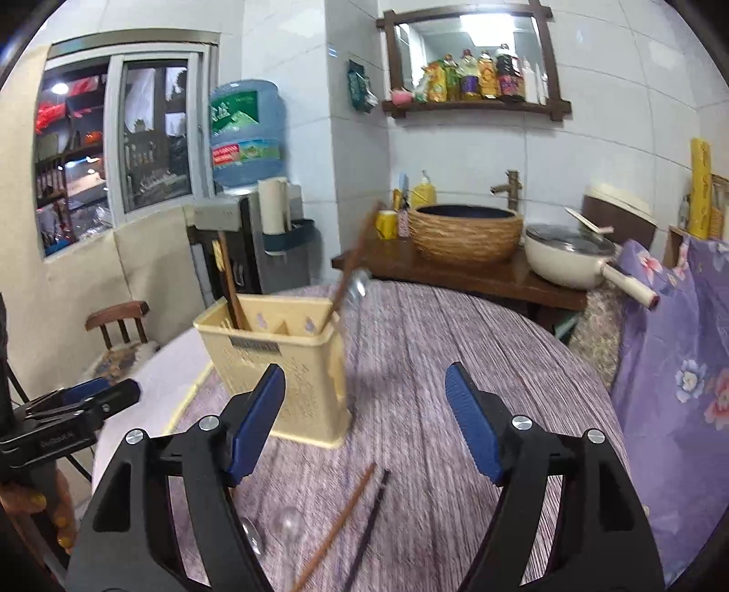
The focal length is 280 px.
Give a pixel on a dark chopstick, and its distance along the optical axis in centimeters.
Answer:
(369, 524), 19.3 centimeters

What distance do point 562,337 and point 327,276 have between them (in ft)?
2.717

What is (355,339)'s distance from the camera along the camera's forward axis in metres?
0.483

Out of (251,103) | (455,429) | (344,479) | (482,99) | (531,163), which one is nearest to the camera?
(344,479)

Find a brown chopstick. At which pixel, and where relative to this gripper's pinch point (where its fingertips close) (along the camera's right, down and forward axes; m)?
[345,280], offset (-0.017, -0.047, 0.090)

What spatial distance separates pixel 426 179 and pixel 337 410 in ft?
3.361

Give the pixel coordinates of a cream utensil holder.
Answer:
[283, 364]

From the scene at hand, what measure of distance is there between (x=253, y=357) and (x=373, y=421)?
6.62 inches

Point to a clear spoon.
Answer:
(283, 533)

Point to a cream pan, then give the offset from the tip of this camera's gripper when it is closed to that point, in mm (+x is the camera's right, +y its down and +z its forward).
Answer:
(570,255), offset (485, -128, 404)

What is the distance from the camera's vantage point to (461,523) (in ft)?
0.600

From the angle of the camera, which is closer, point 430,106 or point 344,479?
point 344,479

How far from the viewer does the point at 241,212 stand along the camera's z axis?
76.0 centimetres

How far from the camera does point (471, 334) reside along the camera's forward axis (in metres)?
0.467

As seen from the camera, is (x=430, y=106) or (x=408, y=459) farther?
(x=430, y=106)

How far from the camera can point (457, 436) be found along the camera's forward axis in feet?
0.924

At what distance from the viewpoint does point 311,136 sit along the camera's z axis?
846 mm

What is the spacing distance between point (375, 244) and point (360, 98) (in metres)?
0.557

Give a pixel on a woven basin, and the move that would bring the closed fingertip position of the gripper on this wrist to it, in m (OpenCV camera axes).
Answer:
(465, 232), offset (0.263, -0.199, 0.570)

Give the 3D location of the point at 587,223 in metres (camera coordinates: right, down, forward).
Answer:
(0.591, -0.187, 0.554)

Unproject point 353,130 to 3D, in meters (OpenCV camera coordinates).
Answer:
(-0.042, -0.593, 0.897)

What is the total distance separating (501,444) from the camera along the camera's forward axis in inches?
2.44

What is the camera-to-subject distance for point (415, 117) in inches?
39.64
